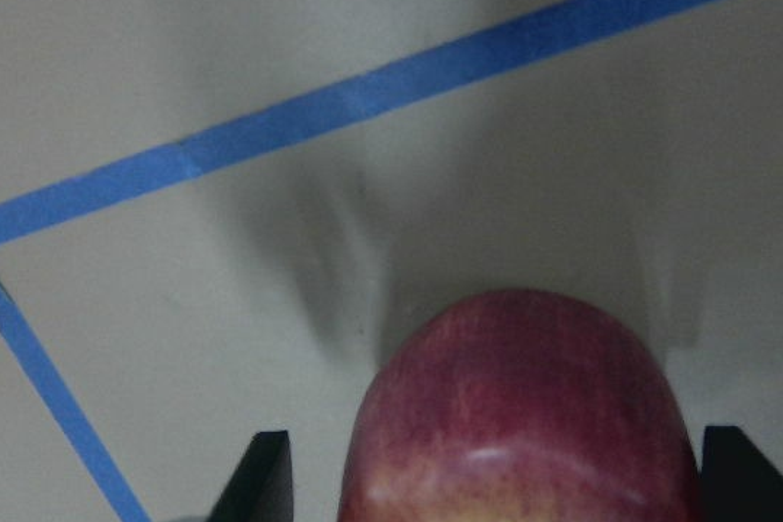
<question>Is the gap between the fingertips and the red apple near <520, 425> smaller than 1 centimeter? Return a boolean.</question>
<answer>false</answer>
